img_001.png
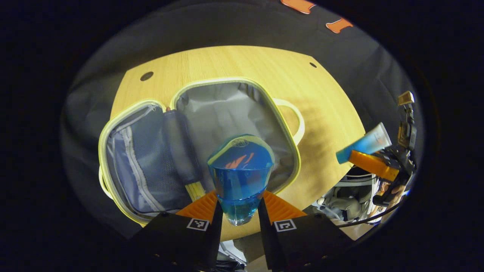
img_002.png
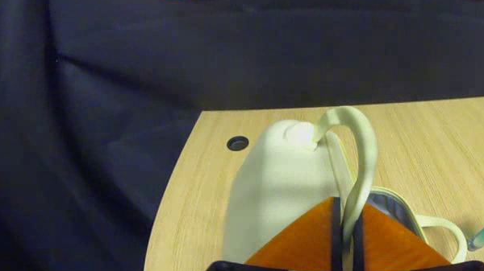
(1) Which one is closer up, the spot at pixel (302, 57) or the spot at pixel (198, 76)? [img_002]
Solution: The spot at pixel (302, 57) is closer.
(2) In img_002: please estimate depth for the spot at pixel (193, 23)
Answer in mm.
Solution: Its depth is about 541 millimetres.
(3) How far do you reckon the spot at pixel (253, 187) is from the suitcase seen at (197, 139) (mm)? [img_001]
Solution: Roughly 224 millimetres.
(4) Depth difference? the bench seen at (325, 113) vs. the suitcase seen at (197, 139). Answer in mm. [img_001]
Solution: The bench seen at (325, 113) is farther by 137 millimetres.
